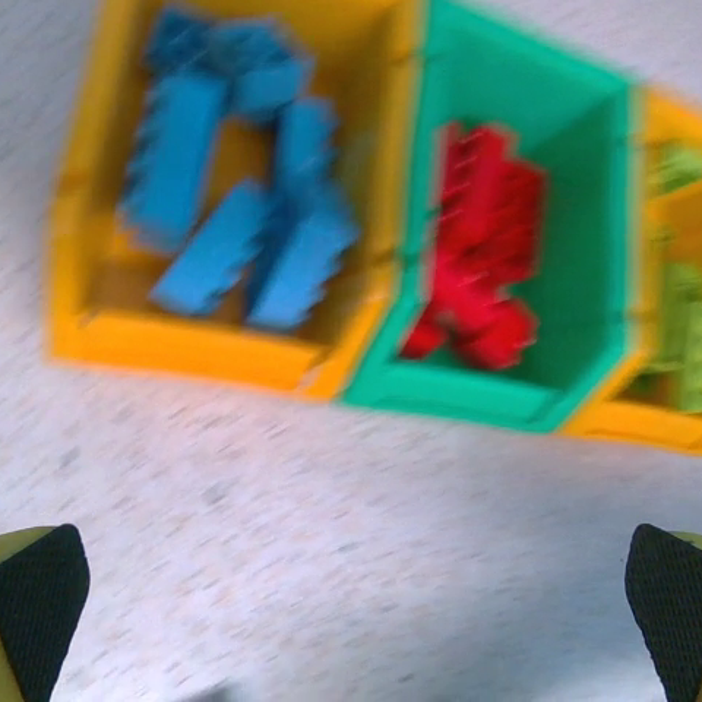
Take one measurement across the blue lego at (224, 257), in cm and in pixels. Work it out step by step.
True size ≈ 2.5 cm
Endpoints: (195, 234), (242, 271)
Size in the image = √((242 - 195)² + (271 - 234)²) = 60 px
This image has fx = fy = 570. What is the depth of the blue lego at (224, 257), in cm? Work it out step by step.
Distance = focal length · true size / size in the image = 570 · 2.5 / 60 = 23.8 cm
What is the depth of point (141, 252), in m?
0.26
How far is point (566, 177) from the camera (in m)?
0.30
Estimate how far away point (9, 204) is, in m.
0.25
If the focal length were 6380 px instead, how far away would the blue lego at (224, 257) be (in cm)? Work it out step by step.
Distance = focal length · true size / size in the image = 6380 · 2.5 / 60 = 265.8 cm
